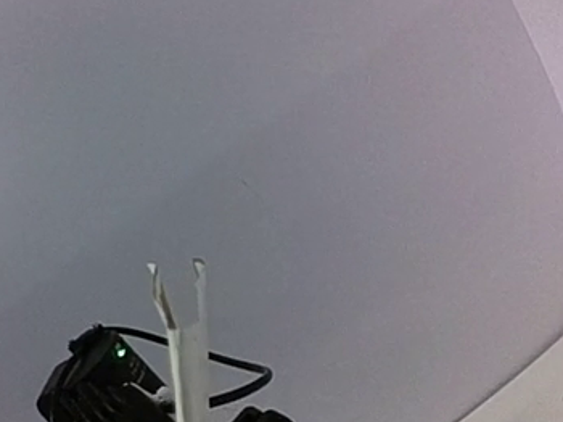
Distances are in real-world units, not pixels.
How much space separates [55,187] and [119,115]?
0.100 meters

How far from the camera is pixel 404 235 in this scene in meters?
0.641

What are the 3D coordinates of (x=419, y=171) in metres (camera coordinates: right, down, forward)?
(0.161, -0.046, 0.633)

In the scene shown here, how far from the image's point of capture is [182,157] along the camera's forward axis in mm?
563

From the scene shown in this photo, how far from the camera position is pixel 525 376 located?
27.93 inches

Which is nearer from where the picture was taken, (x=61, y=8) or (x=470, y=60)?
(x=61, y=8)

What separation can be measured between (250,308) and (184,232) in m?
0.114

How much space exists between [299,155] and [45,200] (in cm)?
27.3

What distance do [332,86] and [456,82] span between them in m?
0.158

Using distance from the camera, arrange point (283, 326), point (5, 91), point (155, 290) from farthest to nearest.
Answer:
point (283, 326) > point (155, 290) > point (5, 91)

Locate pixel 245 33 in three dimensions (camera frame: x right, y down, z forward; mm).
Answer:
(-35, -185, 557)

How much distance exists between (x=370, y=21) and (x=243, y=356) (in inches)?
15.86

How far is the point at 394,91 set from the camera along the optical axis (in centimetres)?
60.9

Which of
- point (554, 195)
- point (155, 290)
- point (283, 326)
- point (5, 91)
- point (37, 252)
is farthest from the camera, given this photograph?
point (554, 195)

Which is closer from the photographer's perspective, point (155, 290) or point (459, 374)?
point (155, 290)

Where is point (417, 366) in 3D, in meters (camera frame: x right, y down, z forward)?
(0.177, 0.195, 0.677)

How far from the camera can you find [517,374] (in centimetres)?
72.6

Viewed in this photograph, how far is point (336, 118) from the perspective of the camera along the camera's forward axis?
1.960ft

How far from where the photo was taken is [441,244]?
0.656 metres

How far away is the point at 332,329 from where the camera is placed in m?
0.637

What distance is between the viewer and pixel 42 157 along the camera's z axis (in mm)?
525

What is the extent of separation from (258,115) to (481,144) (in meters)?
0.281

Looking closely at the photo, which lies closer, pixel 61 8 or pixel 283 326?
pixel 61 8
